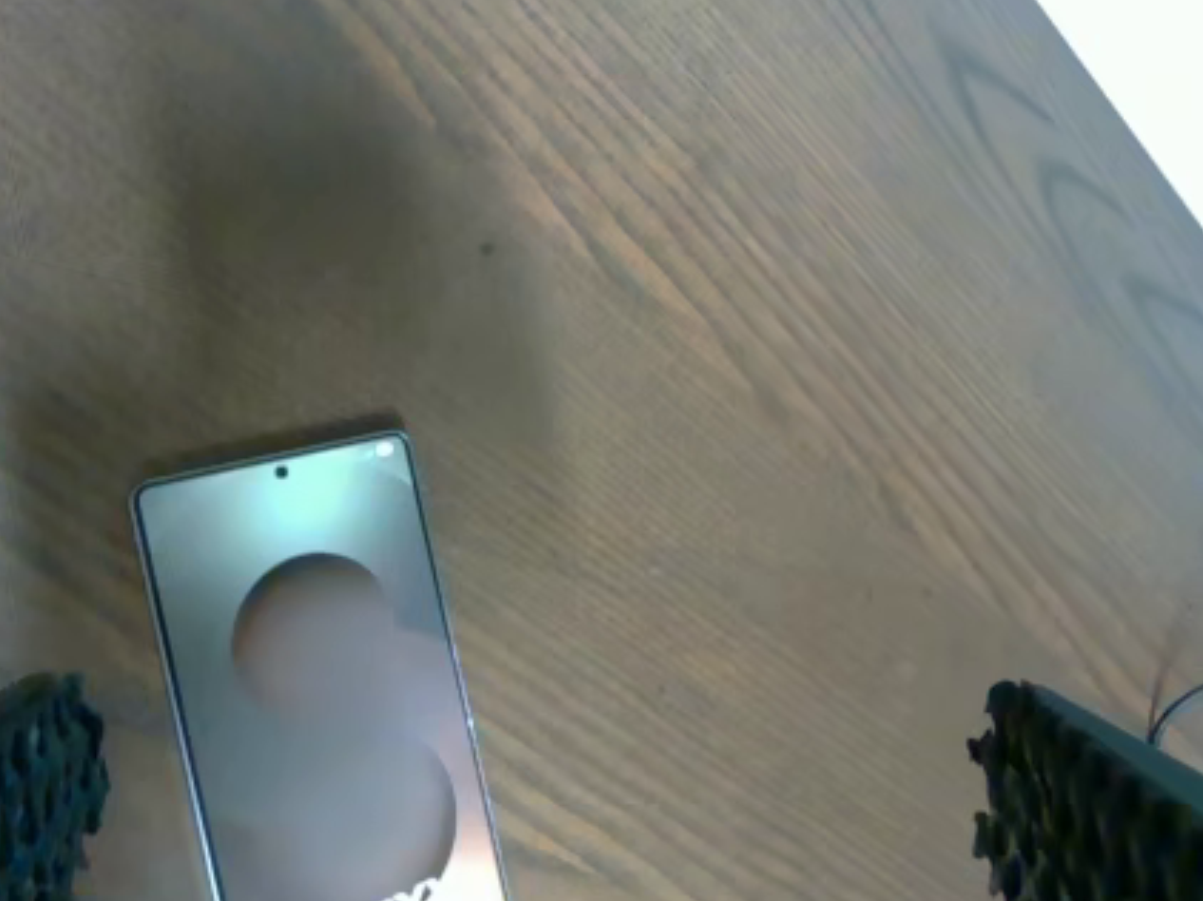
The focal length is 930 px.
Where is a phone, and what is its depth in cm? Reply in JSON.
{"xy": [315, 680], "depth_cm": 25.5}
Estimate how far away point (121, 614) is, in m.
0.232
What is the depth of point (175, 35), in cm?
26.0
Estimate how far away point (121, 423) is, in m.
0.238
